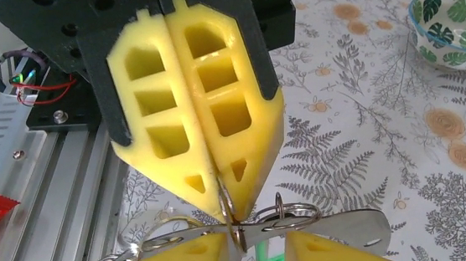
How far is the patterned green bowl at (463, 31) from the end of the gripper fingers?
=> 0.441 m
